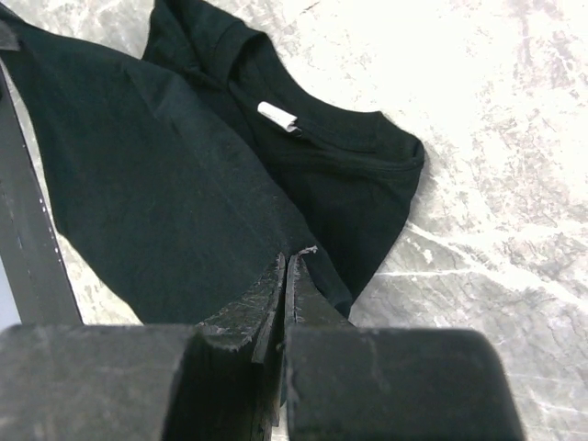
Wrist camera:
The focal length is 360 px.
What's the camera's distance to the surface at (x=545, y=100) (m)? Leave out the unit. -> 0.205
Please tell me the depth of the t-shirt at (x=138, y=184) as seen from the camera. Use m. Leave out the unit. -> 0.318
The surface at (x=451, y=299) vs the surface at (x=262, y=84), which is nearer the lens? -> surface at (x=451, y=299)
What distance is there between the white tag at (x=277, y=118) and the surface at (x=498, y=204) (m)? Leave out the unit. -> 0.160
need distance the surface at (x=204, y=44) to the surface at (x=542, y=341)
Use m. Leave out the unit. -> 0.319
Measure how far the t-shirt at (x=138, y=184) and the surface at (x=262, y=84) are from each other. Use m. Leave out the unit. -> 0.141
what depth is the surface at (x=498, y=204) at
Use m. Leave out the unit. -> 0.220
